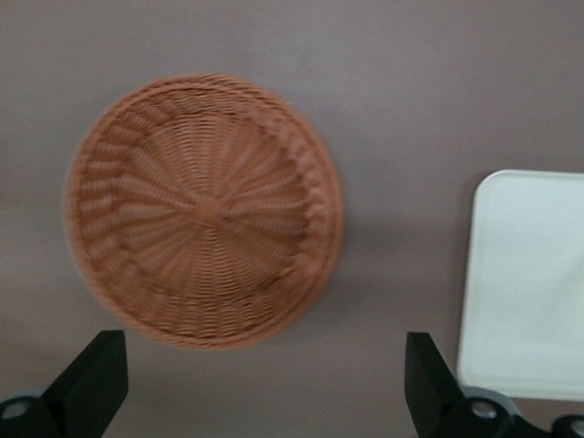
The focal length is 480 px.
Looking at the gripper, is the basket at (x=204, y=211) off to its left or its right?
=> Left
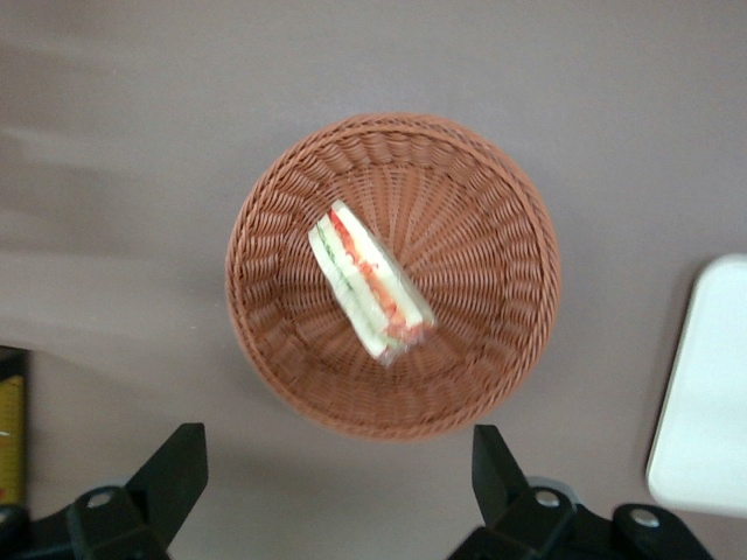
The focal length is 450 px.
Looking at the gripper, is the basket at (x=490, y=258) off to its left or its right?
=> Right
